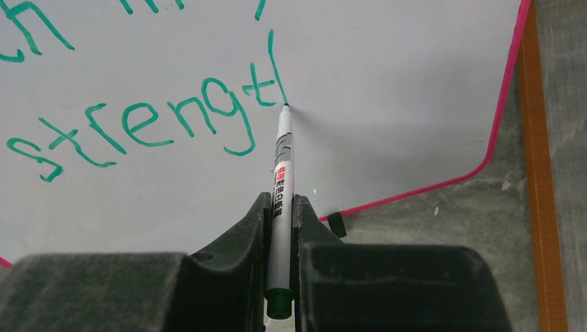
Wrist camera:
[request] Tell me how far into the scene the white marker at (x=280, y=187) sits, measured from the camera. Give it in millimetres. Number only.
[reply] 139
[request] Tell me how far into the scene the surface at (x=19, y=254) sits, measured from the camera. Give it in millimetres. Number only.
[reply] 241
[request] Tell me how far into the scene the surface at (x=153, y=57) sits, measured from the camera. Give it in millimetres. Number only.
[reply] 165
